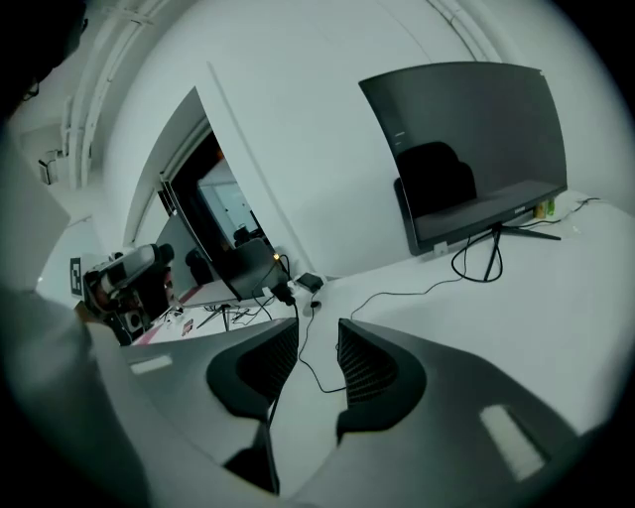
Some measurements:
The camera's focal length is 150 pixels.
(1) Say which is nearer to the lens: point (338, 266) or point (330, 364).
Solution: point (330, 364)
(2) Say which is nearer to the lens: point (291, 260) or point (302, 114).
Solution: point (302, 114)
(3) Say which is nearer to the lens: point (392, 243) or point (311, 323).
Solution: point (311, 323)
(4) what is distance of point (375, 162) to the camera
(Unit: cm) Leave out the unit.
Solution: 42.8
